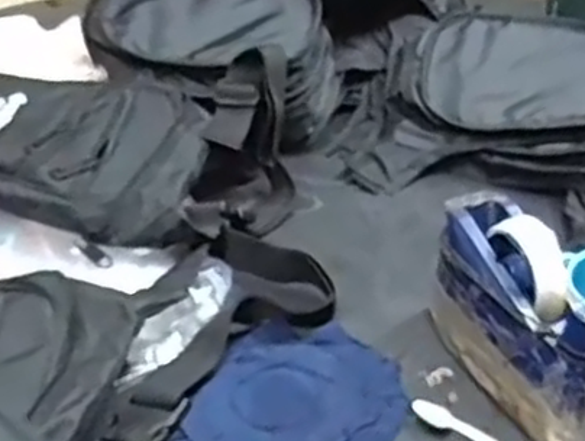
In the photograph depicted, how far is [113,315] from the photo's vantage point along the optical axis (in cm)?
70.5

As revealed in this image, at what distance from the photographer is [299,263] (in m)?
0.802

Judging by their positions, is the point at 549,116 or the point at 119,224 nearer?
the point at 119,224

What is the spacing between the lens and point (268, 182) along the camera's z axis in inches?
37.88

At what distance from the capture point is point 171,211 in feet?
2.618

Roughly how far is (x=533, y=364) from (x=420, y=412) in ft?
0.299

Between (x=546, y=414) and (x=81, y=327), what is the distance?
34.5 cm

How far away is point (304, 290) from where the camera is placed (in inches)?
31.68

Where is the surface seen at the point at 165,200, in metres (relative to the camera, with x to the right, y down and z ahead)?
(-0.106, -0.017, 0.801)

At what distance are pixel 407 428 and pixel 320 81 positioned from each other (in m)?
0.466

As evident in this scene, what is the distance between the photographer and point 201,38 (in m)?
0.998

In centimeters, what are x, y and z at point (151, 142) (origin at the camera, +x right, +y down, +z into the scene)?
(-12.4, -7.0, 84.5)

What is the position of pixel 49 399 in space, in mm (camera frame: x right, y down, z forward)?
(-158, 118, 634)

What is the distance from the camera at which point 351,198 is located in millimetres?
944

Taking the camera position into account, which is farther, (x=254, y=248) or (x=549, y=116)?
(x=549, y=116)

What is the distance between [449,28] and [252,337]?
18.38 inches

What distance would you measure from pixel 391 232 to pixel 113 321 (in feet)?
0.995

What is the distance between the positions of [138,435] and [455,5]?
712 mm

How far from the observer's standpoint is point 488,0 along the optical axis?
1.385 metres

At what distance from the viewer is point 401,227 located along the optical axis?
0.899 meters
